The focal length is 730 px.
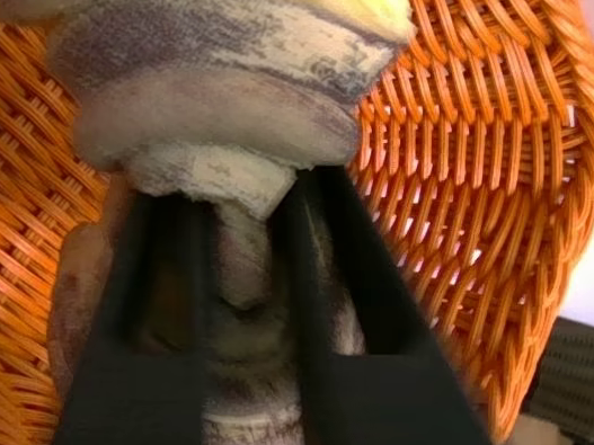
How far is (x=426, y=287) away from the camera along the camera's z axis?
232mm

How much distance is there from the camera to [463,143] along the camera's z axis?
242 millimetres

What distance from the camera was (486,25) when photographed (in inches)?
8.41

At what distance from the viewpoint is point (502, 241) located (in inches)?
9.05

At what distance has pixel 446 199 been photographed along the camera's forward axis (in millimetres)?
240

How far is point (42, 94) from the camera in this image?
17.5 centimetres

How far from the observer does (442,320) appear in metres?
0.225
